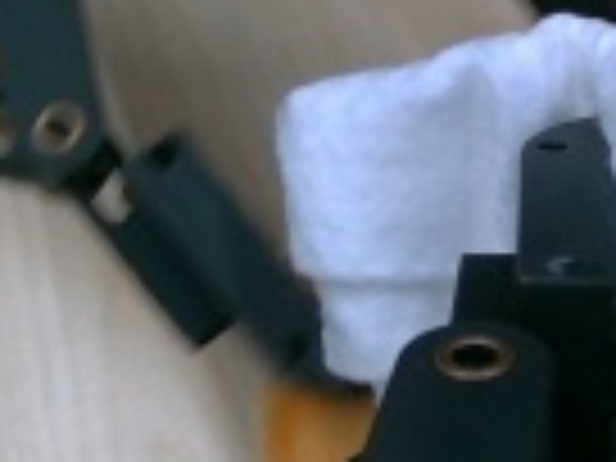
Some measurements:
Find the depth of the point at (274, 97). 0.255 meters
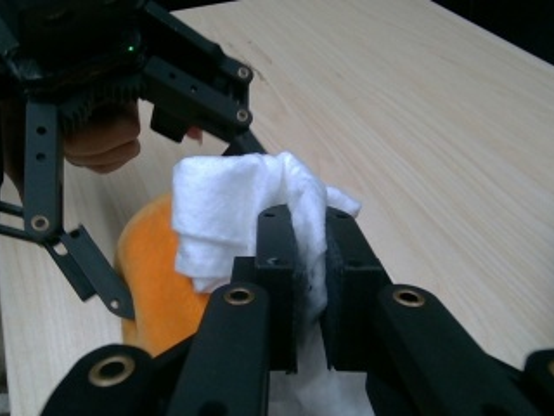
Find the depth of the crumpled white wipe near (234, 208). 0.098 meters
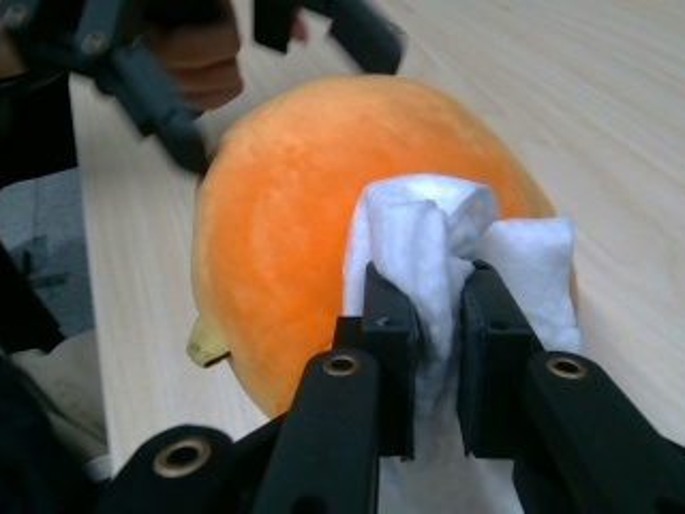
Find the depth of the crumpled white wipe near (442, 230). 0.085 meters
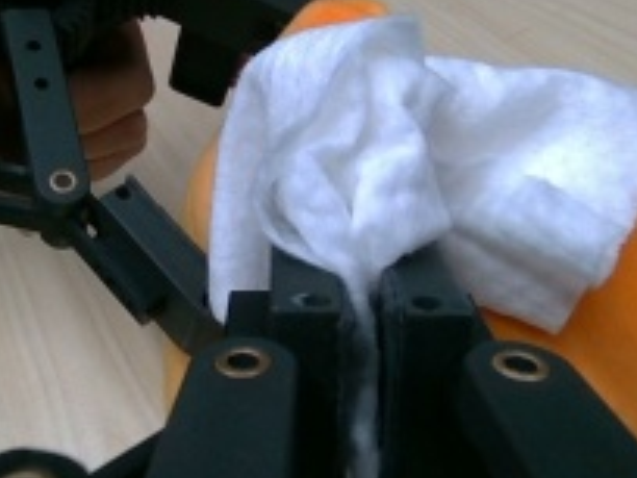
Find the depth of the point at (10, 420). 0.230 meters
